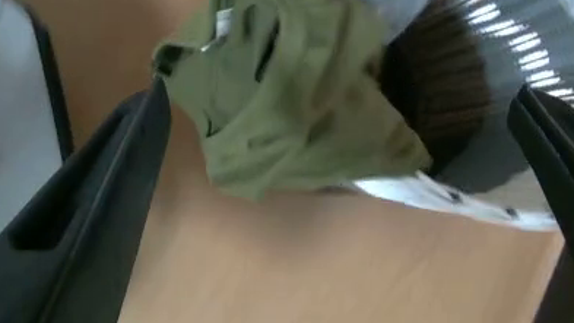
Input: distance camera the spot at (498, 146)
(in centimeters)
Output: Roughly 62 cm
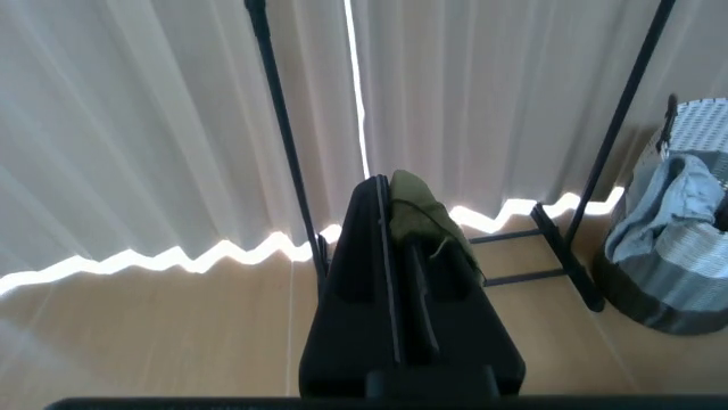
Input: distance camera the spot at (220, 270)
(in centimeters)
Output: Roughly 124 cm
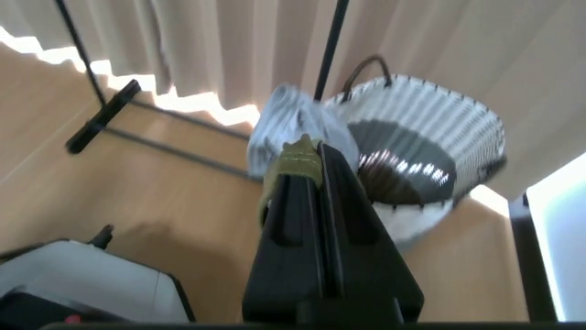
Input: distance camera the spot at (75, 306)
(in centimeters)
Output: Roughly 51 cm
